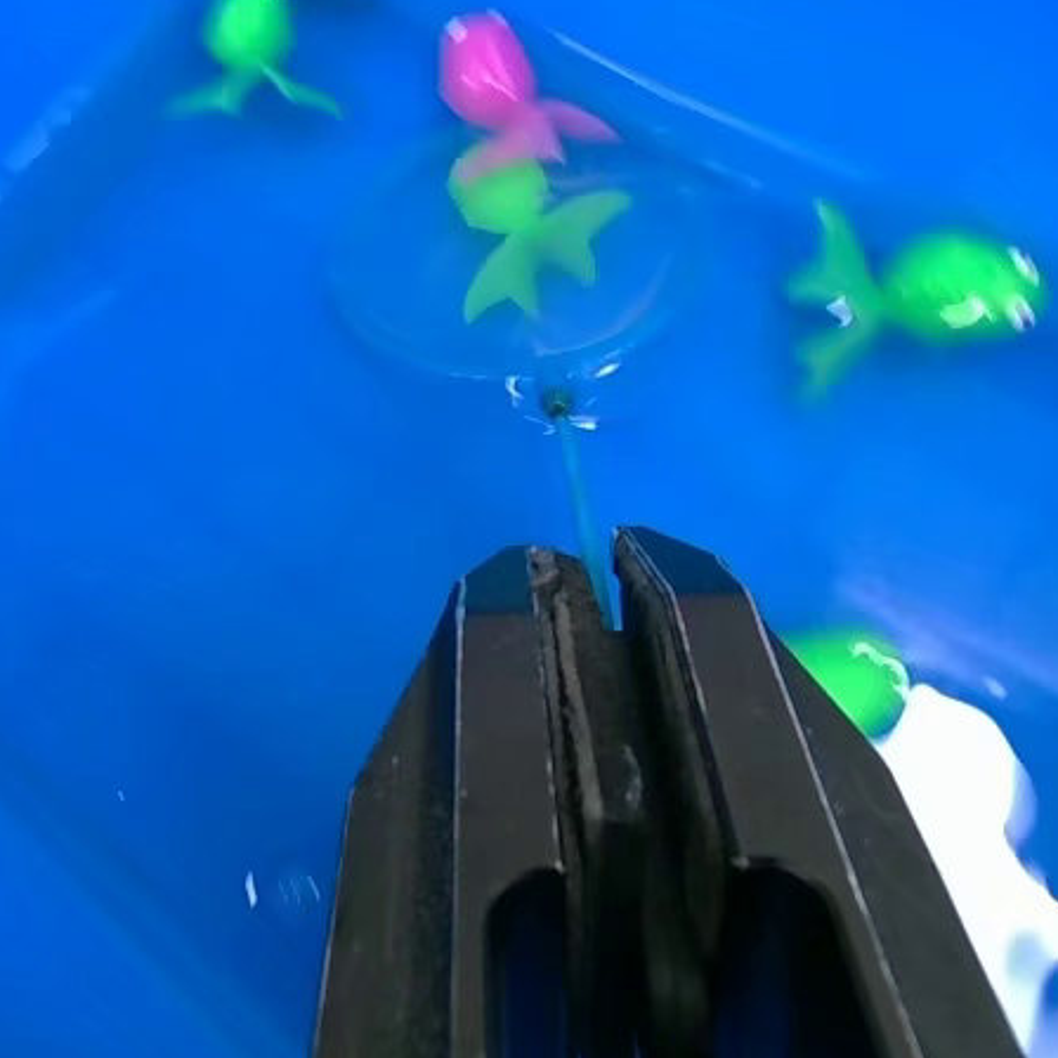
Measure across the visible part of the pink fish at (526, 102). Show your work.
Physical size ≈ 2.4 cm
Opposite edges: (508, 26), (540, 160)
Apparent size = √((540 − 508)² + (160 − 26)²) = 138 px
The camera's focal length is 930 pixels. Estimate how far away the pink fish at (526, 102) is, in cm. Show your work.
Depth = focal length × physical size / apparent size = 930 × 2.4 / 138 = 16.2 cm
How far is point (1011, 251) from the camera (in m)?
0.135
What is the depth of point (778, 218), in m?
0.152
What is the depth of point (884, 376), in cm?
14.4
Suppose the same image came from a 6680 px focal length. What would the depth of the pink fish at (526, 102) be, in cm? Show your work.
Depth = focal length × physical size / apparent size = 6680 × 2.4 / 138 = 116.2 cm
